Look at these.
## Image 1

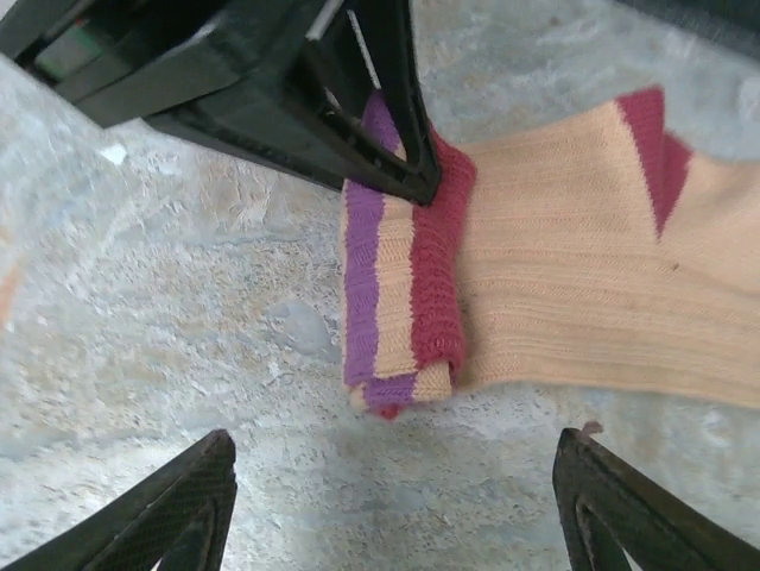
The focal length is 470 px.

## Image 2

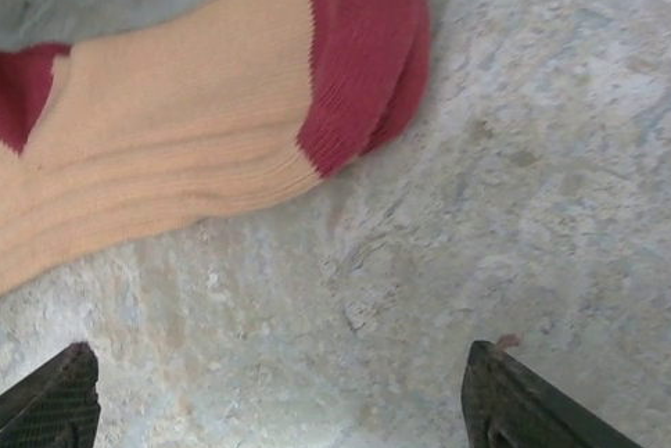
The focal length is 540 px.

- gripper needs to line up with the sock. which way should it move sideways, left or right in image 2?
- Left
